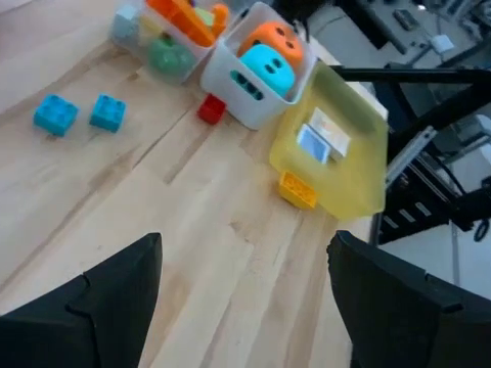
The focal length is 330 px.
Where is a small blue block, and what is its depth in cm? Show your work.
Location: (55, 113)
Opposite edges: (48, 130), (63, 99)
Apparent size = sqrt((63 - 48)^2 + (130 - 99)^2) = 34 px
Actual size: about 3.7 cm
Depth = focal length * actual size / apparent size = 330 * 3.7 / 34 = 35.9 cm
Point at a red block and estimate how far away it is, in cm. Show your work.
Location: (213, 107)
Opposite edges: (205, 121), (218, 99)
Apparent size = sqrt((218 - 205)^2 + (121 - 99)^2) = 26 px
Actual size: about 3.8 cm
Depth = focal length * actual size / apparent size = 330 * 3.8 / 26 = 48.2 cm
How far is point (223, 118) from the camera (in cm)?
49.8
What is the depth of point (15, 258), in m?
0.280
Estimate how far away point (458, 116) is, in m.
0.614
